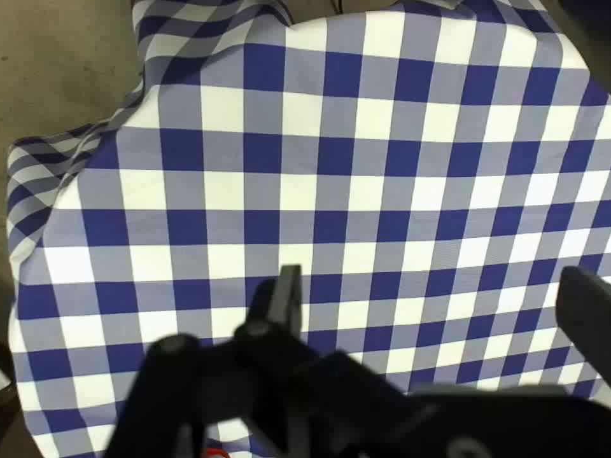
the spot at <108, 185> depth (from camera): 48.7 centimeters
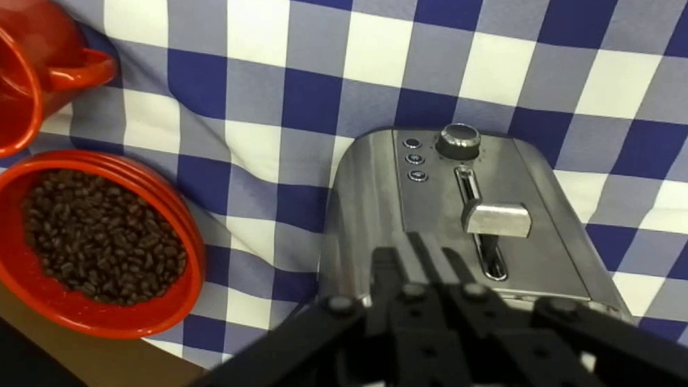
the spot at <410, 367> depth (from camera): 9.3 centimeters
